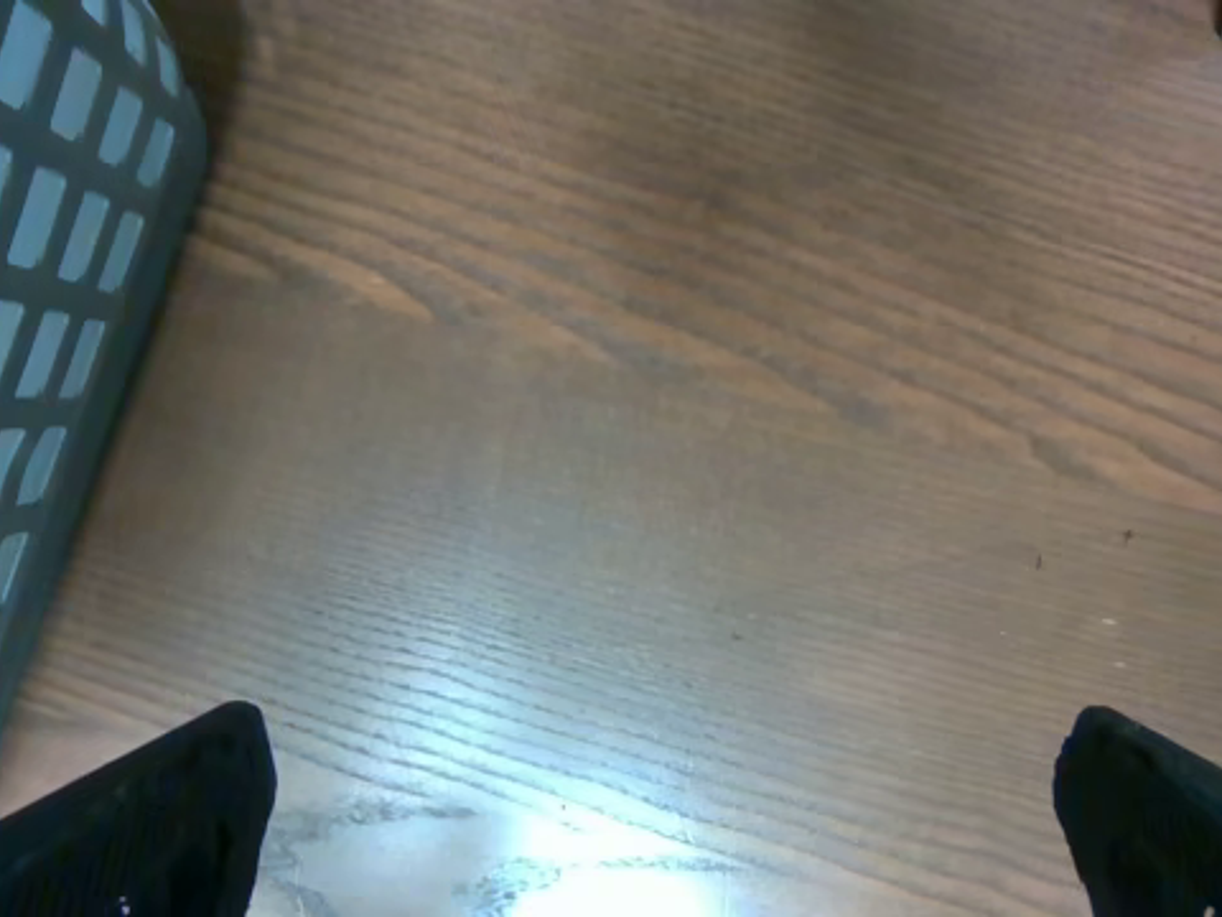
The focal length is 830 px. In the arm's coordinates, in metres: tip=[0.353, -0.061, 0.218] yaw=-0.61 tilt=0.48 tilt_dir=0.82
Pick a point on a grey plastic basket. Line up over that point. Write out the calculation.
Grey plastic basket: pixel (24, 143)
Where the gripper would land: (615, 555)
Error right in the picture ~ -0.150 m
Error up in the picture ~ 0.112 m
Picture right, in the arm's axes = (cos(yaw), sin(yaw)) = (cos(-0.61), sin(-0.61)) = (0.820, -0.573)
Picture up, in the arm's axes = (-sin(yaw), cos(yaw)) = (0.573, 0.820)
Move = error right * picture right + error up * picture up = -0.150 * (0.820, -0.573) + 0.112 * (0.573, 0.820) = (-0.059, 0.178) m
Goal = tip + move = (0.353, -0.061) + (-0.059, 0.178) = (0.294, 0.117) m
Distance to move = sqrt((-0.059)**2 + 0.178**2) = 0.188 m
Lined up before moving (within 0.02 m)? 0.188 >= 0.02, so no
